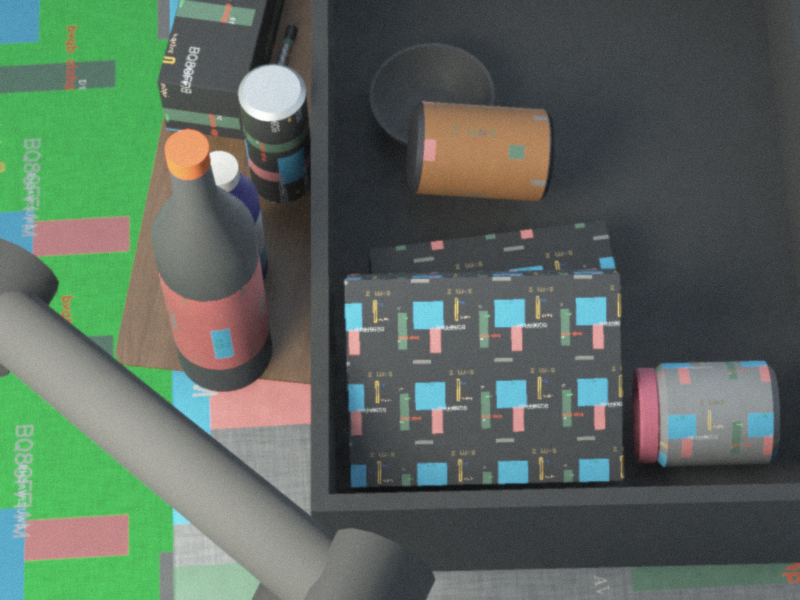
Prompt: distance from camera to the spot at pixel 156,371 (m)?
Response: 2.61 m

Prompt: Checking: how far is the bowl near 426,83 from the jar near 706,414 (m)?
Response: 0.41 m

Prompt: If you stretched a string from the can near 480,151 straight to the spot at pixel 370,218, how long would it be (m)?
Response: 0.13 m

